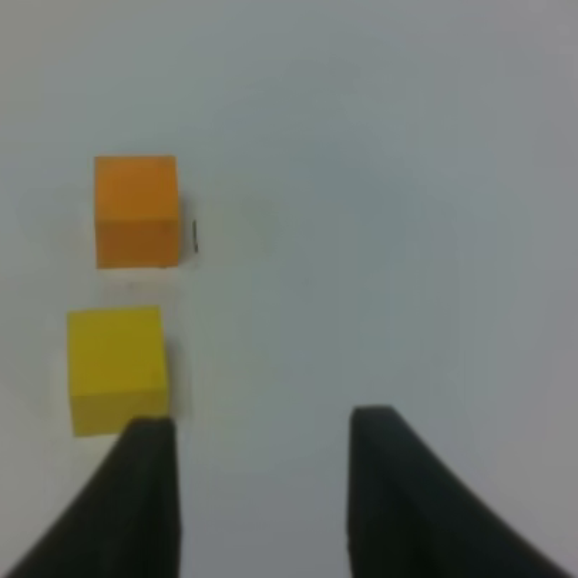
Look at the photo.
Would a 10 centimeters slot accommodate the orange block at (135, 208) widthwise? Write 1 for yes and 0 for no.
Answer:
1
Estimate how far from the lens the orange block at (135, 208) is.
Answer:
~39.4 centimeters
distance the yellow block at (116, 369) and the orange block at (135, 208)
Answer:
~8.2 centimeters
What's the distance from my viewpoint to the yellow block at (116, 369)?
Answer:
~34.7 centimeters
